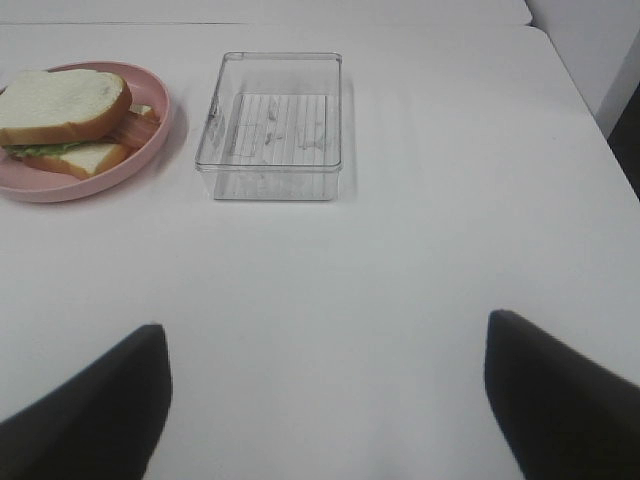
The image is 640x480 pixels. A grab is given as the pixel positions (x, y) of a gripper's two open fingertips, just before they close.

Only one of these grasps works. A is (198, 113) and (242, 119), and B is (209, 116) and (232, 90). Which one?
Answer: A

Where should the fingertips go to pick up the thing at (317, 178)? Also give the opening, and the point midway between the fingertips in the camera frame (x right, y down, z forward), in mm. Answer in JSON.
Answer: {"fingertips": [[201, 114], [238, 120]], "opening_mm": 42, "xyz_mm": [-106, -111, 531]}

